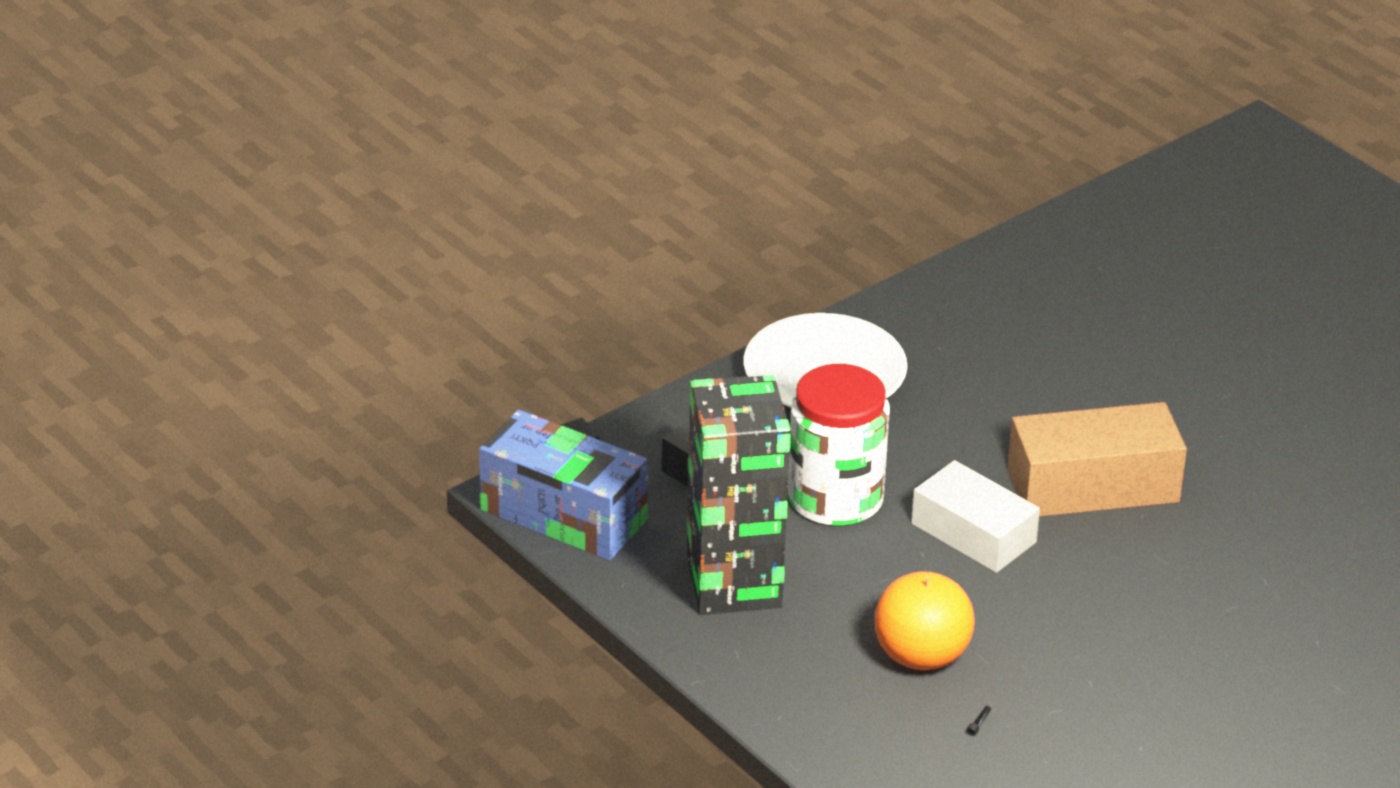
In this picture, how far from the camera is the box near (737, 493)? Report lengths in meters. Just the number.
2.85

Distance of the jar near (838, 444) from the lens? Report lengths in meters. Just the number.
2.95

Relative to the camera, is pixel (557, 464) nearer than pixel (332, 613)?
Yep

Using depth, how far is the jar near (838, 444) from the box near (737, 493)? Report lengths in meters. Just the number.
0.15

What's the camera's distance to pixel (1099, 473)? Report lengths in meters. Just the number.
3.01

What's the camera's distance to pixel (1131, 471)? Report lengths in meters. Just the number.
3.02

Need depth of pixel (569, 479) from the camera. Report lengths in meters. Just the number.
2.95

Check which of pixel (782, 390) and pixel (109, 158) is farther from the camera.
pixel (109, 158)

